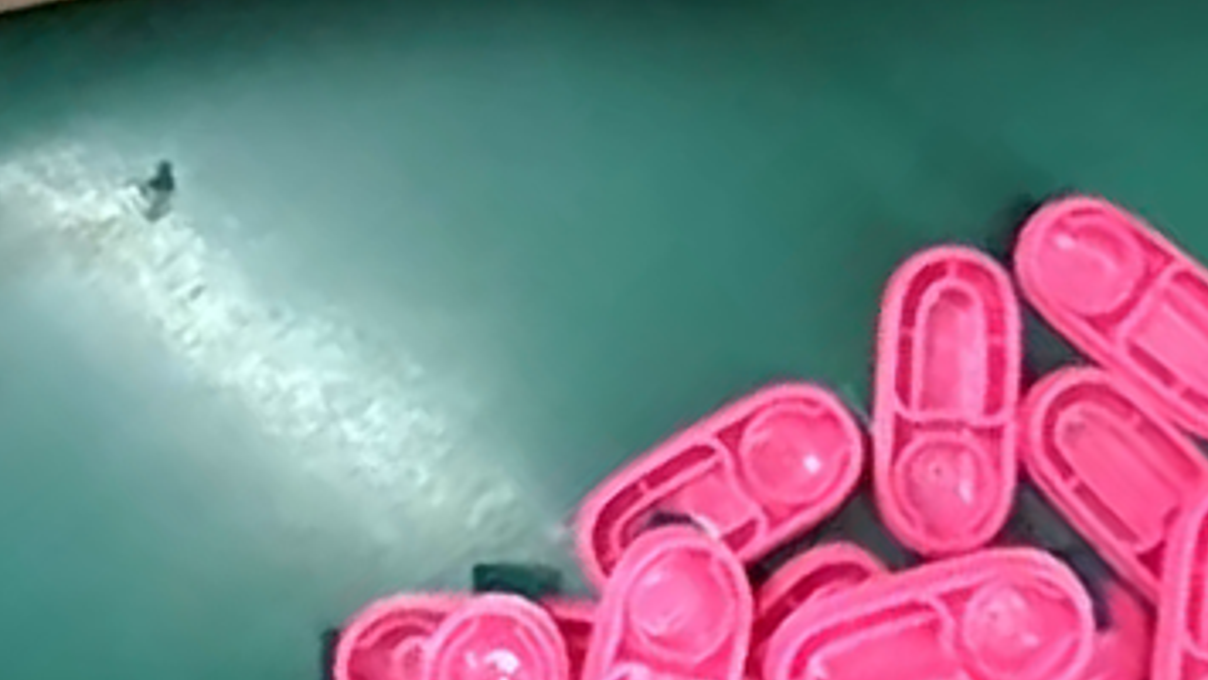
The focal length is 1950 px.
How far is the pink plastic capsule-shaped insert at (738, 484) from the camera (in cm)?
22.1
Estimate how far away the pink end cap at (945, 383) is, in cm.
22.2
